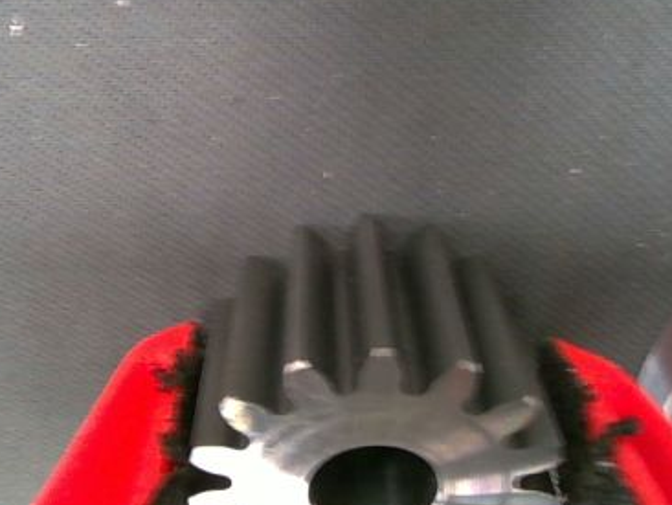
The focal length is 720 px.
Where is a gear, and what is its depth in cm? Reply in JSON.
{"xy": [380, 472], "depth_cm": 8.3}
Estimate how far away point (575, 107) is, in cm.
8.2
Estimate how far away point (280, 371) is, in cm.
7.6
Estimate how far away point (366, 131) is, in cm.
8.4
